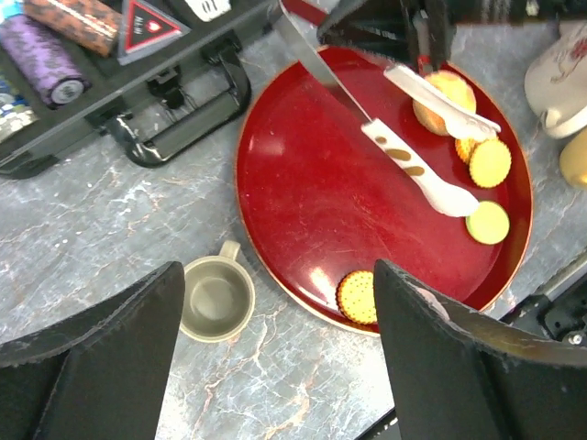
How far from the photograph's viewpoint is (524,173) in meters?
0.414

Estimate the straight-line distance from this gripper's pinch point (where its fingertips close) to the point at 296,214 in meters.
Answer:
0.239

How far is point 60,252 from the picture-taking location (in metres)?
0.347

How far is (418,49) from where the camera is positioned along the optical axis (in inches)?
9.87

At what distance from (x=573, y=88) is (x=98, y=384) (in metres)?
0.495

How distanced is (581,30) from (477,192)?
7.25 inches

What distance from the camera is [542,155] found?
0.452 m

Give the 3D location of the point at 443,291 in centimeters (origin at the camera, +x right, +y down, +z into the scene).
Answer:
(14.7, 7.0, 39.2)

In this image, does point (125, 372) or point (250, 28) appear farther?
point (250, 28)

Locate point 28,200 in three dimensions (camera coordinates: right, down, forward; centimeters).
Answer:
(-24.1, -1.8, 35.2)

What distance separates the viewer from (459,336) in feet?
0.265

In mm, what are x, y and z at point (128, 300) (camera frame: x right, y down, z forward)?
(-43, 21, 103)

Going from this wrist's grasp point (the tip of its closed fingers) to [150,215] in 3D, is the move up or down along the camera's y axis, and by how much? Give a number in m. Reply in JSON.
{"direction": "up", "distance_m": 0.023}

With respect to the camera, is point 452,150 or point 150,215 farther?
point 452,150

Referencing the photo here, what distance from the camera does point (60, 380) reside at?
65 mm

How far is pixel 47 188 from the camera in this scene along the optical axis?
0.357 metres

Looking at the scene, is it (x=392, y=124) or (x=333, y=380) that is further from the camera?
(x=392, y=124)

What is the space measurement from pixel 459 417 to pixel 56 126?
13.81 inches

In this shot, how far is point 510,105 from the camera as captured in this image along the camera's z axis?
461 millimetres

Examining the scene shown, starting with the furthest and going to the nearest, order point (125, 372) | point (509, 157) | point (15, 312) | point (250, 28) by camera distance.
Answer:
1. point (509, 157)
2. point (250, 28)
3. point (15, 312)
4. point (125, 372)

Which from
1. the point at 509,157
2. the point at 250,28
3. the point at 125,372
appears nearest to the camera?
the point at 125,372

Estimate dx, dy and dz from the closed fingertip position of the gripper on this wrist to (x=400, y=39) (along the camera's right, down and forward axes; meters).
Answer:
(0.078, -0.141, 0.121)

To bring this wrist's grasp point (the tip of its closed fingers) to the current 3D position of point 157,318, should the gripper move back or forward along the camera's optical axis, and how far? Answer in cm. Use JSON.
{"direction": "back", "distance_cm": 3.4}

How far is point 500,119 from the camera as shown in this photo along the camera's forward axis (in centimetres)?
42.6

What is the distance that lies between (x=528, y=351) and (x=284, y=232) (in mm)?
315

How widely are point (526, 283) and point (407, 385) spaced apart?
1.208ft

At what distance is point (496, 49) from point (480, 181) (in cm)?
18.3
